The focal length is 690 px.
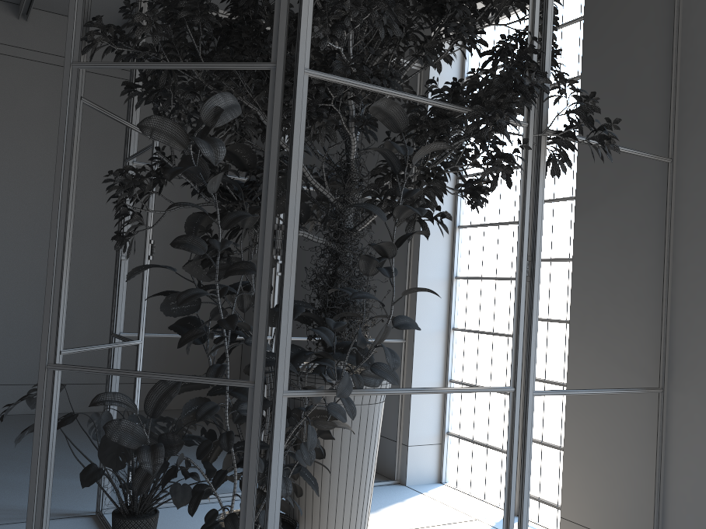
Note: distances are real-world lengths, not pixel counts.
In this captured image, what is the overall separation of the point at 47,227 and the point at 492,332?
4.90m

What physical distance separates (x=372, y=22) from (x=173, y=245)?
1.20 m

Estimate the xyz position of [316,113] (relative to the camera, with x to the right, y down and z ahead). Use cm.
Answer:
(-16, -65, 297)

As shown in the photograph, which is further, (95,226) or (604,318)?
(95,226)

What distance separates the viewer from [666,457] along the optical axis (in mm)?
3391

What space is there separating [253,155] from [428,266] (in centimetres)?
257

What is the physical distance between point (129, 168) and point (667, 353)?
273cm

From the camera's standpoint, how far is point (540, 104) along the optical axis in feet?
9.82

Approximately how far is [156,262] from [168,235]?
35 centimetres

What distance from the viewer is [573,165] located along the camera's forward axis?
15.6ft

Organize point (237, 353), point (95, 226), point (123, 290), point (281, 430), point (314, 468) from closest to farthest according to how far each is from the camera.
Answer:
point (281, 430), point (314, 468), point (123, 290), point (95, 226), point (237, 353)

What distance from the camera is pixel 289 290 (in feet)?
7.70

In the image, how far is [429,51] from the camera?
3350mm

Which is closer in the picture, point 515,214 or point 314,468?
point 314,468

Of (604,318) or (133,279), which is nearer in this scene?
(604,318)

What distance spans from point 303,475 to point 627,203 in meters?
2.18

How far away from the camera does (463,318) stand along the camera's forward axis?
5.60 m

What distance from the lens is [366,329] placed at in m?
3.46

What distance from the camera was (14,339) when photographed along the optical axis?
23.5 feet

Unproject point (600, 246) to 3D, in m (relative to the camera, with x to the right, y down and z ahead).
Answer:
(1.36, -0.10, 3.81)

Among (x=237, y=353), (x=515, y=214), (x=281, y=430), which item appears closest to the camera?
(x=281, y=430)

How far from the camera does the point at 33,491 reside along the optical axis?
2.41 metres

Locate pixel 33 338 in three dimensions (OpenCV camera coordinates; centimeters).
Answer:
(-341, 79, 726)
